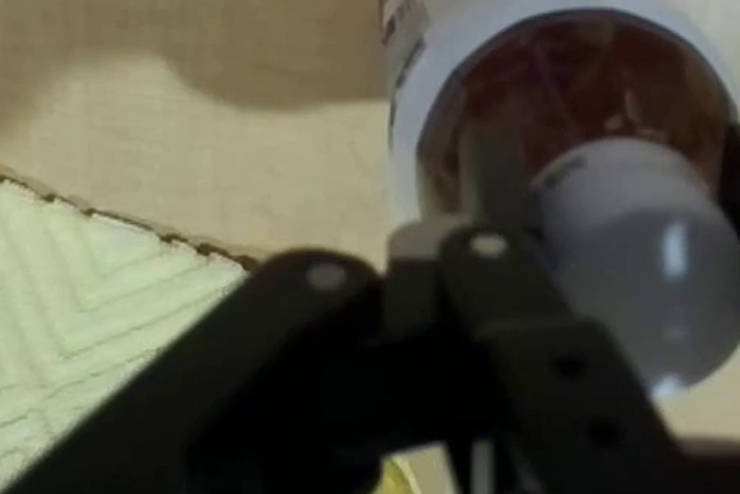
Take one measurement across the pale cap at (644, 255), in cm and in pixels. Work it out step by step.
True size ≈ 3.7 cm
Edge pixels: (573, 148), (719, 367)
Size in pixels = √((719 - 573)² + (367 - 148)²) = 263 px
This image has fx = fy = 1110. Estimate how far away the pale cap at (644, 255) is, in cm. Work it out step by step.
Distance from the camera = focal length · true size / size in pixels = 1110 · 3.7 / 263 = 15.6 cm
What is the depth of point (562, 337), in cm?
10.2
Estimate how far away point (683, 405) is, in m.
0.401
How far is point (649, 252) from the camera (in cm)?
15.3
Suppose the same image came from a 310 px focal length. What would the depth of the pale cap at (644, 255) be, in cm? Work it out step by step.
Distance from the camera = focal length · true size / size in pixels = 310 · 3.7 / 263 = 4.4 cm
